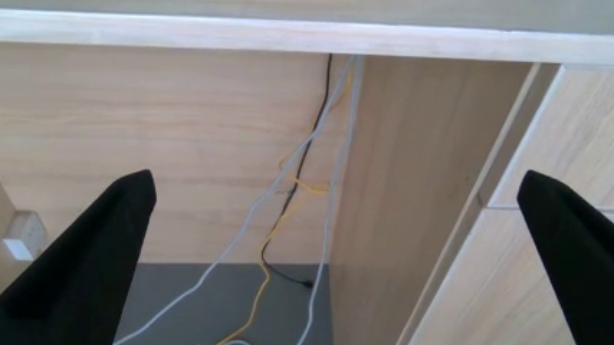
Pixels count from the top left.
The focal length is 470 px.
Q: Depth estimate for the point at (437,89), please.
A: 480 millimetres.
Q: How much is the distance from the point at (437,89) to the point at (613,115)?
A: 191 millimetres.
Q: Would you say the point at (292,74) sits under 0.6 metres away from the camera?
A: No.
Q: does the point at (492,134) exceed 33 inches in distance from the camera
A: No.
